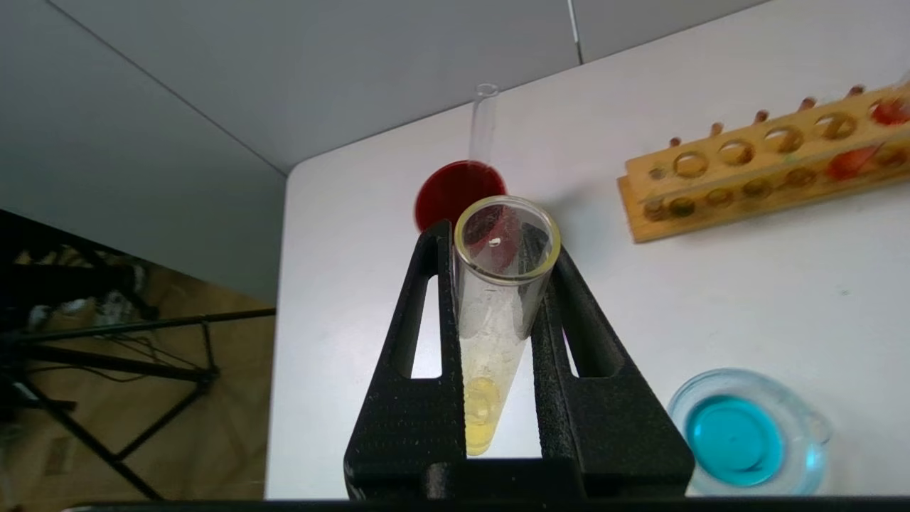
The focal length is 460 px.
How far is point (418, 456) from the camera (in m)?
0.069
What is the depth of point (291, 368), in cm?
50.5
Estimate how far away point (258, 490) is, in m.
1.368
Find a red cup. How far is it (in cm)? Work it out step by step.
Location: (466, 182)
Endpoints: (414, 216), (492, 168)
Apparent size = sqrt((492 - 414)**2 + (216 - 168)**2) = 92 px
Real size ~ 7.9 cm
Depth = focal length * real size / apparent size = 460 * 7.9 / 92 = 39.5 cm
